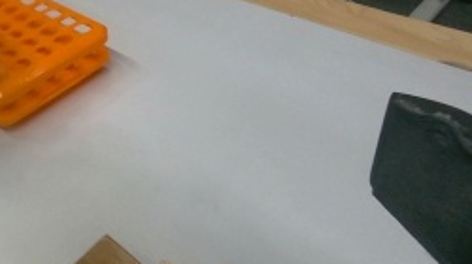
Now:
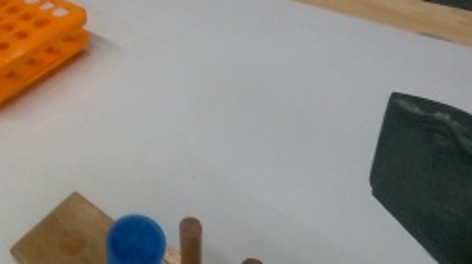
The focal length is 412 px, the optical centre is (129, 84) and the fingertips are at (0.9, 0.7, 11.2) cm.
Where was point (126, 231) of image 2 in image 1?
out of view
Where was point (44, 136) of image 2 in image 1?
[63, 157]
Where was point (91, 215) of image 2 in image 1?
[123, 262]
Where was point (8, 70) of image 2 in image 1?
[29, 88]
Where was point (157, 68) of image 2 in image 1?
[178, 90]
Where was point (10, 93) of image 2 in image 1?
[29, 110]
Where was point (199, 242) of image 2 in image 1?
out of view
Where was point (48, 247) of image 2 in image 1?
out of view
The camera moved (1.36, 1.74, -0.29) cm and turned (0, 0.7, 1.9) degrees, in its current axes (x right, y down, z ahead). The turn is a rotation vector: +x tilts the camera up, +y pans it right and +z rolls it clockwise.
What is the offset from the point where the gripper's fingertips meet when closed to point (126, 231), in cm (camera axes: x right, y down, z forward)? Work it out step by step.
Match in image 1: out of view, so can't triangulate
Estimated depth ≈ 11.3 cm
Right of the camera = (x − centre x) × depth ÷ focal length = (126 − 129) × 11.3 ÷ 412 = -0.1 cm
Down from the camera = (y − centre y) × depth ÷ focal length = (231 − 84) × 11.3 ÷ 412 = 4.0 cm
From the fingertips = (right, down, depth) − fingertips = (-0.1, 4.0, 11.3) − (0.9, 0.7, 11.2) = (-1.0, 3.3, 0.1) cm
Between the fingers? no
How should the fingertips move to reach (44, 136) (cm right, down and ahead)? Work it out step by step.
Match in image 1: (63, 157)
Lens distortion: small
Corrected for the turn = (63, 157) rotated by (0, -0.7, -1.9) degrees = (60, 159)
Disparity in y = 159 − 136 = 23 px
Pixels from centre = 159 − 84 = 75 px
Depth = (focal length × move down − pixels from centre × move ahead) ÷ disparity = (412 × 1.74 − 75 × (-0.29)) ÷ 23 = (716.88 − (-21.75)) ÷ 23 = 738.63 ÷ 23 = 32.1 cm
Right of the camera = (x − centre x) × depth ÷ focal length = (44 − 129) × 32.1 ÷ 412 = -6.6 cm
Down from the camera = (y − centre y) × depth ÷ focal length = (136 − 84) × 32.1 ÷ 412 = 4.1 cm
From the fingertips = (right, down, depth) − fingertips = (-6.6, 4.1, 32.1) − (0.9, 0.7, 11.2) = (-7.5, 3.4, 20.9) cm
Between the fingers? no
